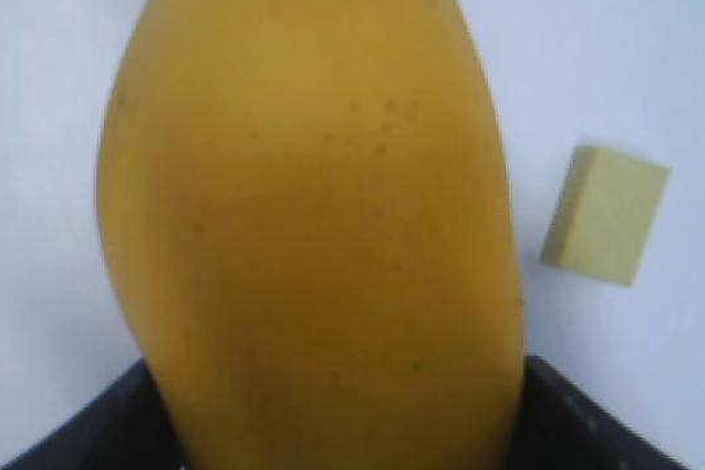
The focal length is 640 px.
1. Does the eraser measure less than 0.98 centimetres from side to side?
no
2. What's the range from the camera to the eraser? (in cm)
16.4
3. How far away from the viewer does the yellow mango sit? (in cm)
7.5
